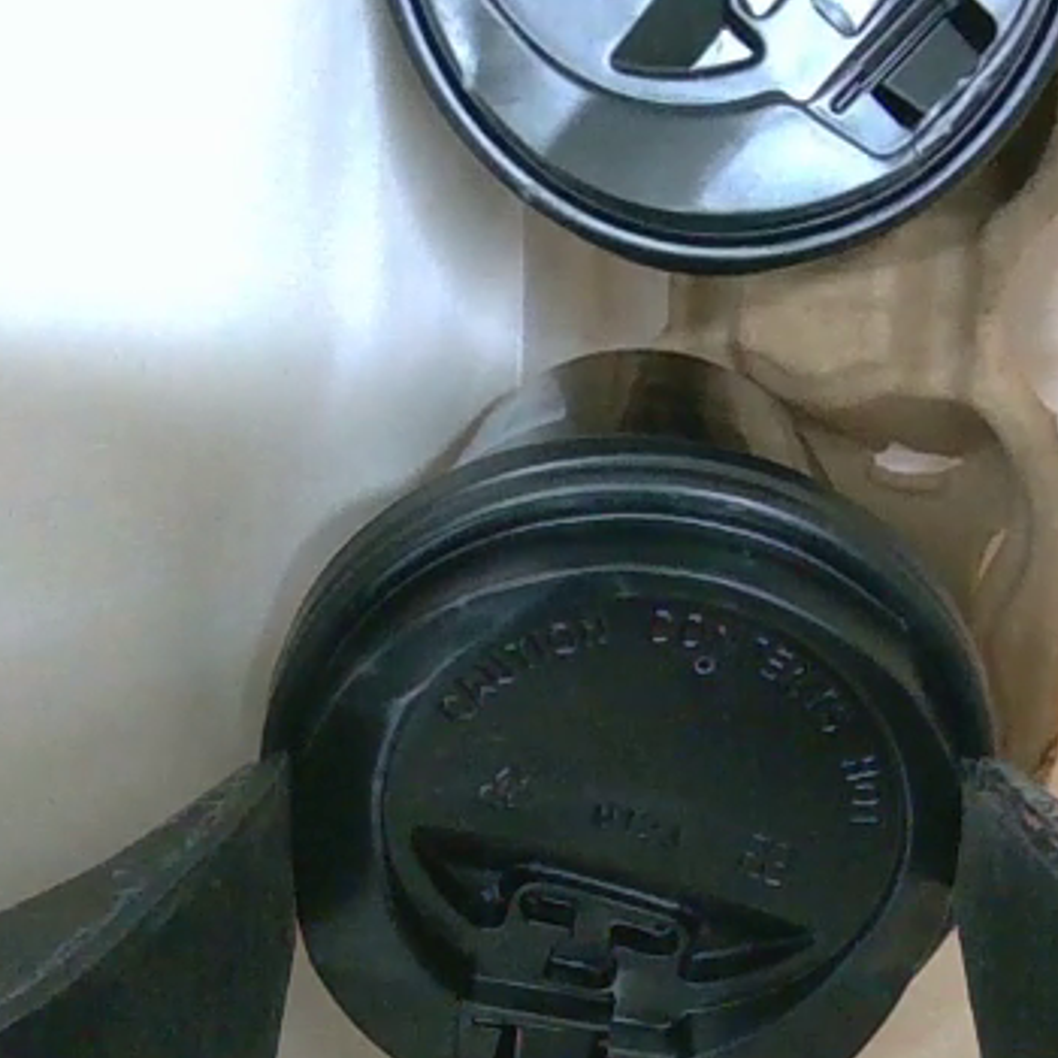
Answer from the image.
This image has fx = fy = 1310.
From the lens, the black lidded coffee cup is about 14.4 cm away.
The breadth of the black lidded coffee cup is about 8.5 cm.
